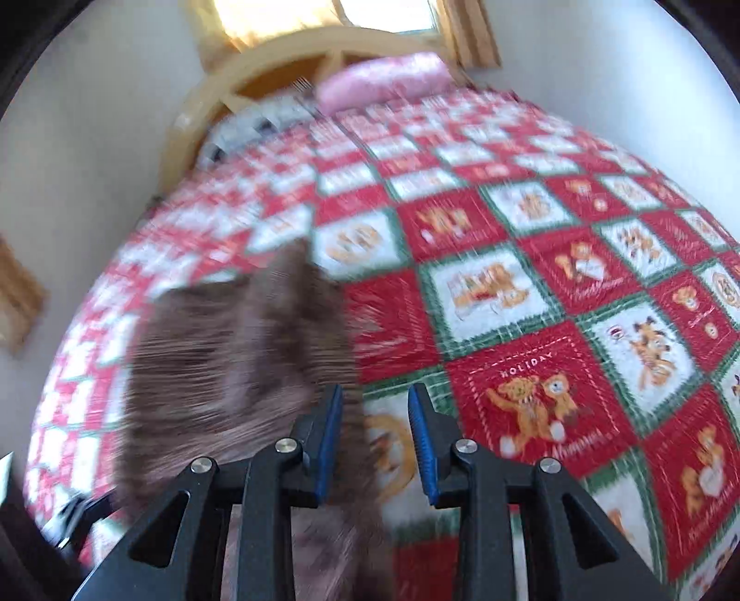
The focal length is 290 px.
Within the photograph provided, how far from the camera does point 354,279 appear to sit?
0.737 ft

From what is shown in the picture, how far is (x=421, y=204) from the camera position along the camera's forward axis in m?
0.274

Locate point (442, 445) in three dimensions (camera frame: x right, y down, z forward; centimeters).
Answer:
(2.1, 3.9, 7.8)

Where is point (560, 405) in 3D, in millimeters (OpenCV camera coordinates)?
(99, 46, 120)

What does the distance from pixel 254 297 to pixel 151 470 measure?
0.458 ft

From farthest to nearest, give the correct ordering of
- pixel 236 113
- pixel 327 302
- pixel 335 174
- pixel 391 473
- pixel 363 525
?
pixel 236 113, pixel 335 174, pixel 327 302, pixel 391 473, pixel 363 525

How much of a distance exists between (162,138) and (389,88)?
4.349ft

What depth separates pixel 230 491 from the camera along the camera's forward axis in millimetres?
61

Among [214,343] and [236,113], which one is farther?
[236,113]

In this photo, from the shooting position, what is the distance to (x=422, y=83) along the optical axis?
30.16 inches

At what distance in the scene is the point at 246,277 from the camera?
0.223m

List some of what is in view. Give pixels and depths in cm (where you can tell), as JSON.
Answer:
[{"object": "quilt", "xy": [531, 407], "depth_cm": 12.5}, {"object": "garment", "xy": [231, 351]}]

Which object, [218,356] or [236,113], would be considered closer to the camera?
[218,356]

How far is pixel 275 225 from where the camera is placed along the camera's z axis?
0.331m

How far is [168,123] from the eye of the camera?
1.004m

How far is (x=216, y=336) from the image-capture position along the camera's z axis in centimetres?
18.1

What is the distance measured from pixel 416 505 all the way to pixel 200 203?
0.750 meters
